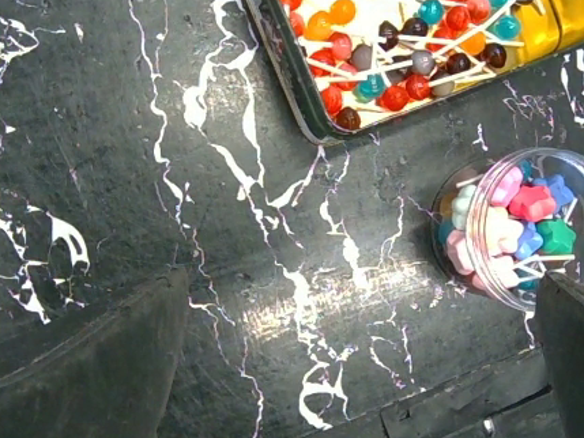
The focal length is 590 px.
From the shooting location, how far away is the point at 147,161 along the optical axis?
30.4cm

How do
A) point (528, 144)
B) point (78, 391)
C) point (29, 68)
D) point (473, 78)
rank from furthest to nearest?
point (528, 144)
point (473, 78)
point (29, 68)
point (78, 391)

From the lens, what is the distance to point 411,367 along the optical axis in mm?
331

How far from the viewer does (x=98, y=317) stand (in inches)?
4.40

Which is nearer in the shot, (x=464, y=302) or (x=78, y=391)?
(x=78, y=391)

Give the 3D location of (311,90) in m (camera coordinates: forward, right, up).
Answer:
(0.265, 0.009, 0.058)

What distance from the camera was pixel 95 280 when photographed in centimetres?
30.2

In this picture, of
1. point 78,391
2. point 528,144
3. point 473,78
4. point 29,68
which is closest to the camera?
point 78,391

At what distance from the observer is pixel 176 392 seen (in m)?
0.310

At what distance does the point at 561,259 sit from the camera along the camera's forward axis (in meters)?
0.313

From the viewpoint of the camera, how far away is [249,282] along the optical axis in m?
0.314

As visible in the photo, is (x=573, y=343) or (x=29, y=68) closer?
(x=573, y=343)

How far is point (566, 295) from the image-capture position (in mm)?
122

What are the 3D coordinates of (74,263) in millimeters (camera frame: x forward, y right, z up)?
(300, -104, -21)

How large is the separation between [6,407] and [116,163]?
0.231 meters

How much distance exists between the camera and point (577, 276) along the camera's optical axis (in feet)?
1.091

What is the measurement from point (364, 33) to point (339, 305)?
146 millimetres

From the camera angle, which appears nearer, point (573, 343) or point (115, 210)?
point (573, 343)

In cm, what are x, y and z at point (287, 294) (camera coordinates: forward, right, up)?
(31.7, -0.1, -4.0)

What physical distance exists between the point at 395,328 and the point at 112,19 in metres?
0.218

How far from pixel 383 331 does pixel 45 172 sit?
0.190m

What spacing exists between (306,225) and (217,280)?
5.5 centimetres

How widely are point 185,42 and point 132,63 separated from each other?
0.091 feet
